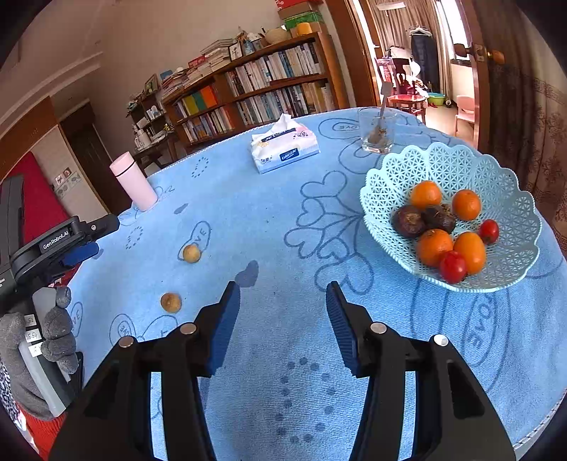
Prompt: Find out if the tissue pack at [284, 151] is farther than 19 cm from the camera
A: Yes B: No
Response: A

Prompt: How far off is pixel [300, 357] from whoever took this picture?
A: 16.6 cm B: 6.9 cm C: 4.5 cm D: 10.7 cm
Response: A

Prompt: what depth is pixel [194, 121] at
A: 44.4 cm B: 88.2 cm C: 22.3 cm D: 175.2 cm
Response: D

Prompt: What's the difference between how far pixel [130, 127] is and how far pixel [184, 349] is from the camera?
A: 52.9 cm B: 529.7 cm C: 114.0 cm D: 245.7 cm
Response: D

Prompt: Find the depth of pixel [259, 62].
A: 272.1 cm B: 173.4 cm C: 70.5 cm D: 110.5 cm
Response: D

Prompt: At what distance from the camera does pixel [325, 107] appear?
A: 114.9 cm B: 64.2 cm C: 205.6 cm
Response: A

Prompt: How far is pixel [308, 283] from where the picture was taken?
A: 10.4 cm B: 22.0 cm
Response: B

